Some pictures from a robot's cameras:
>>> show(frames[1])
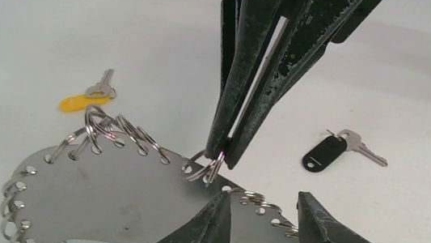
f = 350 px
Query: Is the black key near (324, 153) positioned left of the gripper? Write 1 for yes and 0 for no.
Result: 0
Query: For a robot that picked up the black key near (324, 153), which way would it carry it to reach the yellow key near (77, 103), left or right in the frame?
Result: left
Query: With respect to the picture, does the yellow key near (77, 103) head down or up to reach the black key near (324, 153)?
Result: down
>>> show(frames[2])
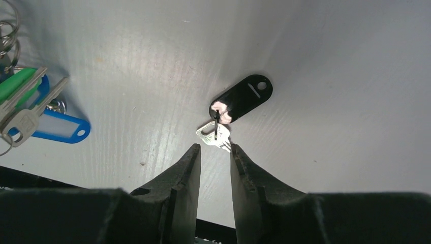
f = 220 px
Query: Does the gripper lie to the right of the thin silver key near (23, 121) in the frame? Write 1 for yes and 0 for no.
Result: 1
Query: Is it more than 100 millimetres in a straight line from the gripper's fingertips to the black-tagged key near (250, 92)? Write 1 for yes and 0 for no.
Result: 0
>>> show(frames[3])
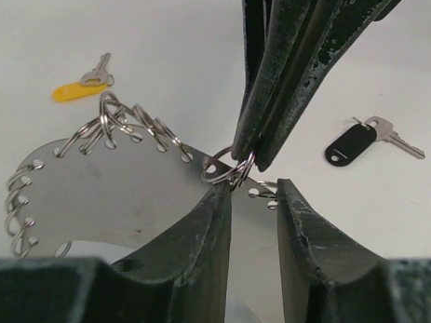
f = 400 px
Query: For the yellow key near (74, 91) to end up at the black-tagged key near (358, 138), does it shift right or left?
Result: right
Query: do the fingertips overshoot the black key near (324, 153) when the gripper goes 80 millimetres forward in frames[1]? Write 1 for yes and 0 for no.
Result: 0
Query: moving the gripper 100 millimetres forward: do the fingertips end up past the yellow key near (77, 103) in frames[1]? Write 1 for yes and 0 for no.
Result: 0
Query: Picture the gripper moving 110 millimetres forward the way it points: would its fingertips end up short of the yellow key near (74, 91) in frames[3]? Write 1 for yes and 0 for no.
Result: 1
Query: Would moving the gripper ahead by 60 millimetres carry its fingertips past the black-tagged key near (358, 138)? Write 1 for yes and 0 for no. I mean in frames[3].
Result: 0
